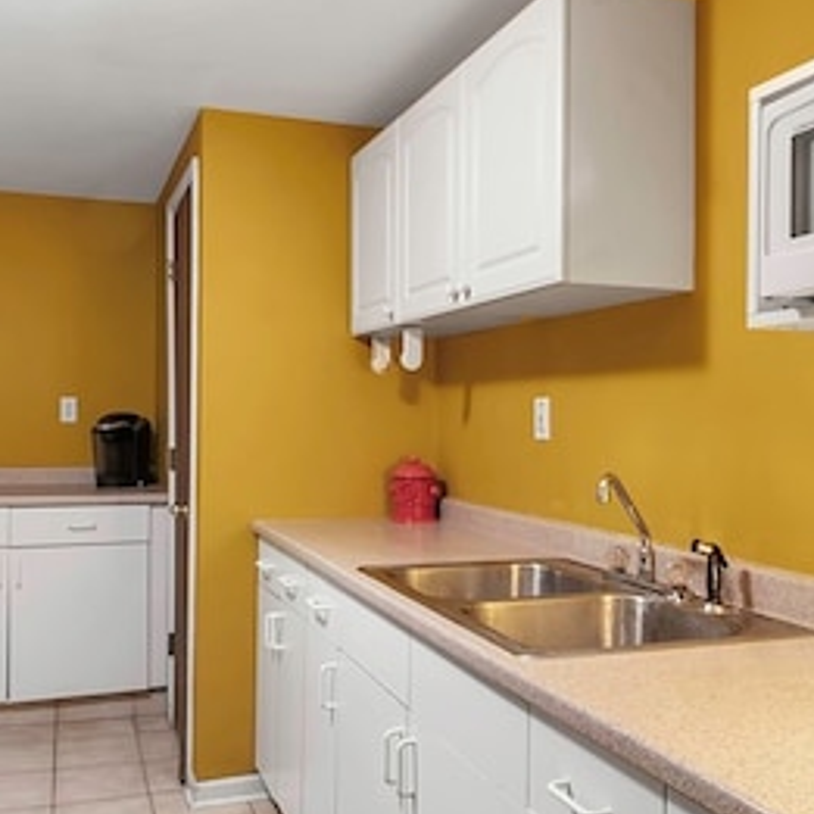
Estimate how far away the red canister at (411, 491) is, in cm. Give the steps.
Edge pixels: (414, 456), (414, 525)
Physical size ≈ 22.3 cm
Size in pixels = 525 - 456 = 69 px
Focal length ≈ 930 px
Distance from the camera = focal length · physical size / size in pixels = 930 · 22.3 / 69 = 300.6 cm
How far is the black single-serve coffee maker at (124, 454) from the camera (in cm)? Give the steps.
Edge pixels: (124, 411), (124, 488)
Physical size ≈ 33.5 cm
Size in pixels = 488 - 411 = 77 px
Distance from the camera = focal length · physical size / size in pixels = 930 · 33.5 / 77 = 404.6 cm
